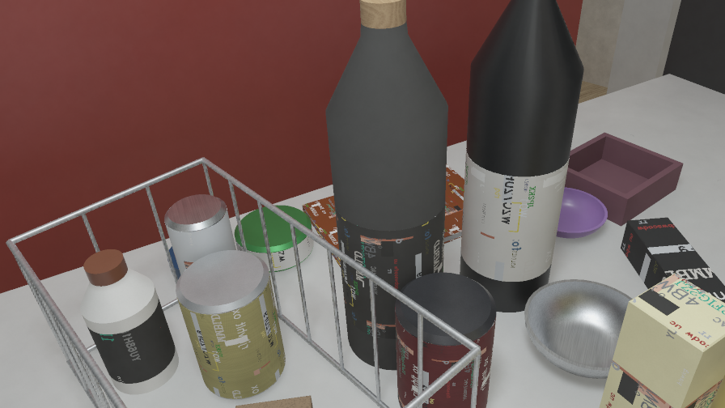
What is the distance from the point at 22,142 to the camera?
78.9 centimetres

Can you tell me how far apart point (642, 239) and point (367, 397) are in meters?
0.32

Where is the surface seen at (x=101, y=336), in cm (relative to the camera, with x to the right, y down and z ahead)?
(-21.0, 10.6, 47.4)

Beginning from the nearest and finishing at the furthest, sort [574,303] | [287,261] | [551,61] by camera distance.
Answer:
[551,61]
[574,303]
[287,261]

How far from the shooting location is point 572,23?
3.808 ft

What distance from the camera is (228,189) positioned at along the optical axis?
3.200 ft

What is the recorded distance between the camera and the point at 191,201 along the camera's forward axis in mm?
517

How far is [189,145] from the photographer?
905 millimetres

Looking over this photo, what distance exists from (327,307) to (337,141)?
232mm

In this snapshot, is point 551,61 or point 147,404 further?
point 147,404

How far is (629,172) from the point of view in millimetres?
754

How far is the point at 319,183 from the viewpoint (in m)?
1.06

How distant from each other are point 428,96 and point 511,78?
0.274 ft

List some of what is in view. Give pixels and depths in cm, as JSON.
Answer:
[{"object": "bowl", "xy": [577, 325], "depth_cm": 54.7}, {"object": "tray", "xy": [621, 175], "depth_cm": 75.1}, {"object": "can", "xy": [439, 347], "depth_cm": 40.7}]

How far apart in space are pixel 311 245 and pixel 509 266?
22.3 centimetres

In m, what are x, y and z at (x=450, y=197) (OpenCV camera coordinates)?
(0.107, -0.007, 0.719)

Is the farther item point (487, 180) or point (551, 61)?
point (487, 180)

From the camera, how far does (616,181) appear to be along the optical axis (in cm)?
73.9
